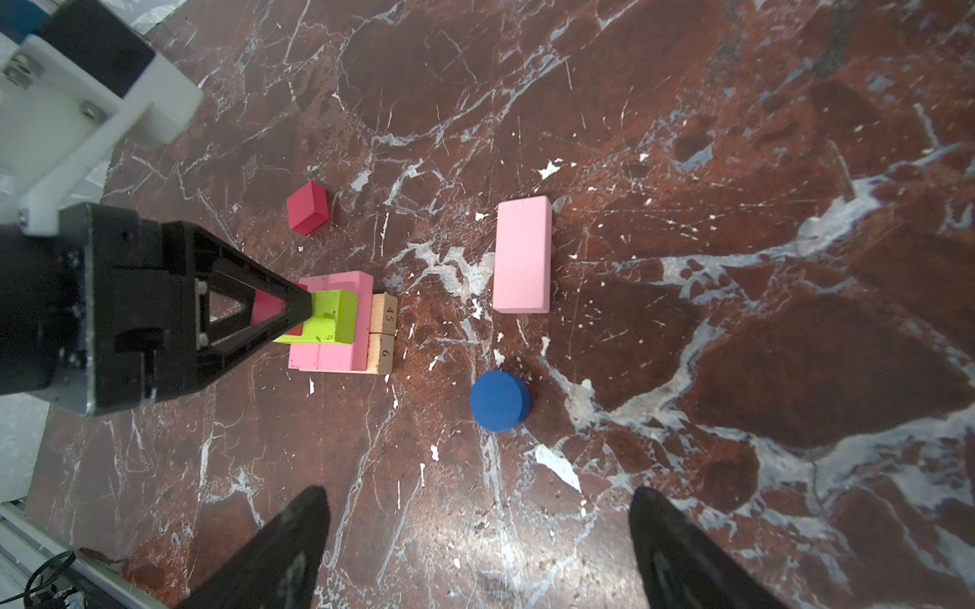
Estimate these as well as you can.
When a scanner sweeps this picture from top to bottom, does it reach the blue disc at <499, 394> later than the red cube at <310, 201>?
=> Yes
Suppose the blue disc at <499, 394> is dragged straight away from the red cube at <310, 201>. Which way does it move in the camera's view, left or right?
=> Right
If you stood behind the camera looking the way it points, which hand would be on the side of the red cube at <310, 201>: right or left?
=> Left
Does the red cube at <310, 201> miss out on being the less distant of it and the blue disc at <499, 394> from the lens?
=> Yes
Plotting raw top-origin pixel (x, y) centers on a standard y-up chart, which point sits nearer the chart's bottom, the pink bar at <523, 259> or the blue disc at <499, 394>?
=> The pink bar
